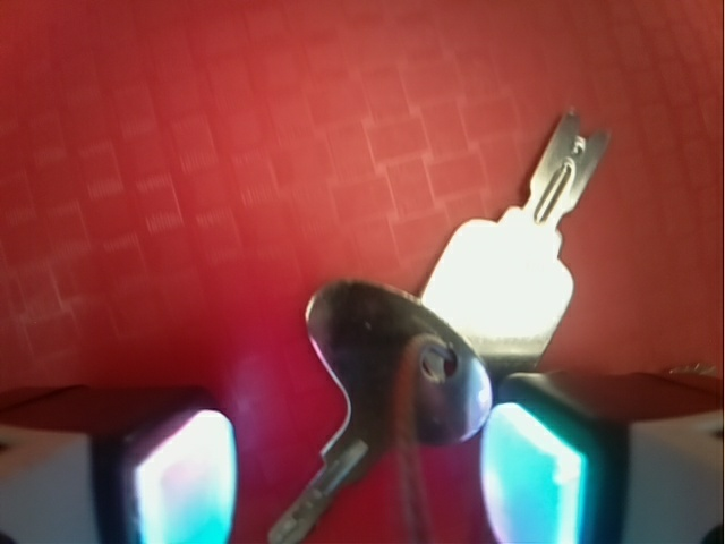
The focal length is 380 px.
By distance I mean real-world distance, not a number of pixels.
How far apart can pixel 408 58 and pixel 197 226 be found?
0.050 m

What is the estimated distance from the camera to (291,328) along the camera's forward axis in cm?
6.9

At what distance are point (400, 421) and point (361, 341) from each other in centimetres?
1.7

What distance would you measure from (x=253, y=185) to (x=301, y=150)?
0.036 feet

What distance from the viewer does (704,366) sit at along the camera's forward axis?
0.073 meters

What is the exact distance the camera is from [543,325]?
0.069m

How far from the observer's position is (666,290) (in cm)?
7.2

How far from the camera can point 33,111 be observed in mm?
65

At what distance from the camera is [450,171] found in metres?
0.069

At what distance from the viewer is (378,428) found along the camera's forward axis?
6.9 cm

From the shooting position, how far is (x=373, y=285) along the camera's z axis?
6.7cm

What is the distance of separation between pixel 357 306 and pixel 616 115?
6.4 cm

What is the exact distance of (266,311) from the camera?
0.226 feet

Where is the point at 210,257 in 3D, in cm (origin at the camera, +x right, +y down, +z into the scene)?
(-2.5, -0.4, 6.8)

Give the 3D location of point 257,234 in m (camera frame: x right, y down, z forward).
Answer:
(-0.016, -0.008, 0.068)

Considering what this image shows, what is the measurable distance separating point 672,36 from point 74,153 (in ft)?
0.409

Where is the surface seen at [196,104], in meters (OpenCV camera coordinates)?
(-0.027, -0.032, 0.067)

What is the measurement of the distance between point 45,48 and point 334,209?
65 mm
